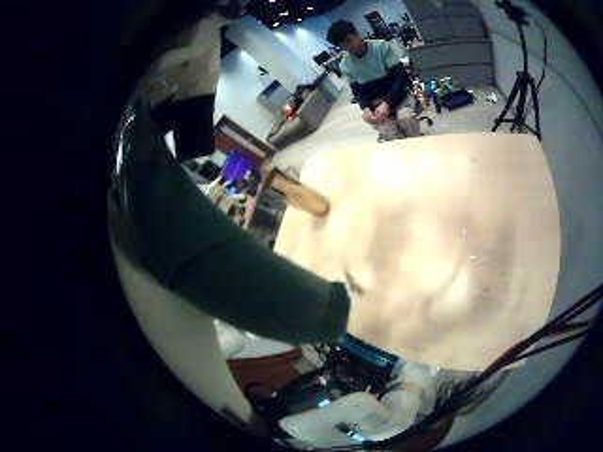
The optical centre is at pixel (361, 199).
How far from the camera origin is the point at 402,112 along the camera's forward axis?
0.834m

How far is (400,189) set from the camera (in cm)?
49.1

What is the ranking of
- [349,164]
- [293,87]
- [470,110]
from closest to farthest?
[349,164] → [470,110] → [293,87]

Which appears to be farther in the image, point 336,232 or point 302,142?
point 302,142

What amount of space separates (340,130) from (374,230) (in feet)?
6.998

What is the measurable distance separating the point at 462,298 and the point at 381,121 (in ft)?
3.422

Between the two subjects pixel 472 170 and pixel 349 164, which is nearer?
pixel 472 170

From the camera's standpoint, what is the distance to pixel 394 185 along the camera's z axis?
0.508 meters

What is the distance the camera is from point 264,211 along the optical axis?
2.130 m

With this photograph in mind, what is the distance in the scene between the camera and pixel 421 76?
133.7cm

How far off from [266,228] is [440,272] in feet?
8.492

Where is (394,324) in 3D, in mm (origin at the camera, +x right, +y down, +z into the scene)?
(95, 365, 316)

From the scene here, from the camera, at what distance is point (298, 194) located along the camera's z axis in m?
0.492

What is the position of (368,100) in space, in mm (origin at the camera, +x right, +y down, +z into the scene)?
(52, -788, 992)

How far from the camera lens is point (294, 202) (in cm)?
50.2

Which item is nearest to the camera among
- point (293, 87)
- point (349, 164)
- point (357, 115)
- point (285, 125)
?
point (349, 164)

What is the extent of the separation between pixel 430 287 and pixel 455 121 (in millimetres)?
1646

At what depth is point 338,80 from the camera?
9.385 feet

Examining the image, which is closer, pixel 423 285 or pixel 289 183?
pixel 423 285

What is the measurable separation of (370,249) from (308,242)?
323 millimetres

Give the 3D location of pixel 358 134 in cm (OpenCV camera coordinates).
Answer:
(-4.2, -89.8, 186.7)

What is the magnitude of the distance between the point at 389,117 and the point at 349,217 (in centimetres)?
79.8

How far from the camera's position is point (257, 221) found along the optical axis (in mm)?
2067
